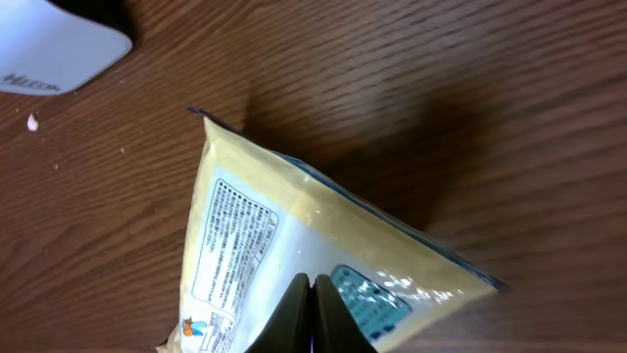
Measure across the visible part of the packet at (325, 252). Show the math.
Real size ≈ 15.6 cm
Opposite edges: (187, 232), (487, 276)
Size in the image = sqrt((487 - 187)^2 + (276 - 232)^2) = 303 px
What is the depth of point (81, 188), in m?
0.247
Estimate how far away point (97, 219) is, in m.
0.250
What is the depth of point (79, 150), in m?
0.237
